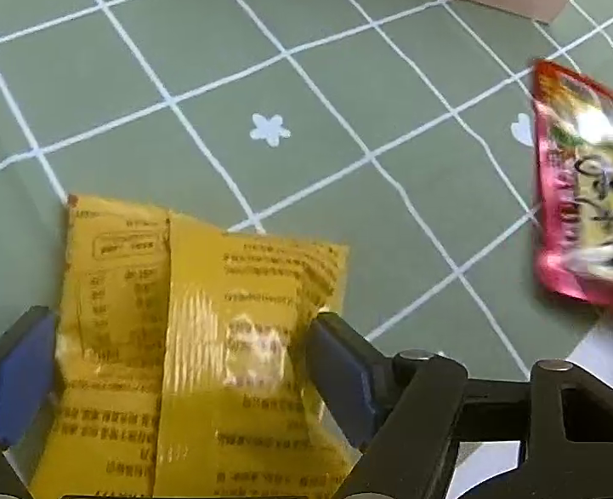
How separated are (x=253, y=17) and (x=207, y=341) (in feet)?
0.466

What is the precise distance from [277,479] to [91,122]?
0.125 m

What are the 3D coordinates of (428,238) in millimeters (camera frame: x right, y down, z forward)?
(42, -3, 216)

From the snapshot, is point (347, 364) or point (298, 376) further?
point (298, 376)

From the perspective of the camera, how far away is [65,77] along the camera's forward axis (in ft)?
0.647

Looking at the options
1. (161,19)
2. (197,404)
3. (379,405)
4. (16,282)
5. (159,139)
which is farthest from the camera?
(161,19)

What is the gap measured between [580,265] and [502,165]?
50mm

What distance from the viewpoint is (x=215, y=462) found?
0.140 meters

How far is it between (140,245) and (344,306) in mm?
66

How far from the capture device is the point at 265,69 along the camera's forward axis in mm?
226

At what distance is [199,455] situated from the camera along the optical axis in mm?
139

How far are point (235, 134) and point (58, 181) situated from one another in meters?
0.061

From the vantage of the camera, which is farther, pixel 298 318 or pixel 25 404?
pixel 298 318

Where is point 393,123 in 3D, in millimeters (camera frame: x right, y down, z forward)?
(33, -46, 233)

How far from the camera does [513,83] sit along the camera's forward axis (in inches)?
10.56

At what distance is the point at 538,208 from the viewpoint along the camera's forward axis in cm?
24.0

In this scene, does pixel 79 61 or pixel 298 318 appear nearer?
pixel 298 318

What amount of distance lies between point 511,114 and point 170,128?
0.145 metres

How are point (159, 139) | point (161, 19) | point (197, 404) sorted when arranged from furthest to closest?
point (161, 19) → point (159, 139) → point (197, 404)

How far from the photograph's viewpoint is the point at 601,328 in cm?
22.4

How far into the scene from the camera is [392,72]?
0.246 metres

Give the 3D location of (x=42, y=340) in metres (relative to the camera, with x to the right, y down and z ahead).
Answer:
(-0.053, 0.019, 0.121)

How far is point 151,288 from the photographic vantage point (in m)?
0.155
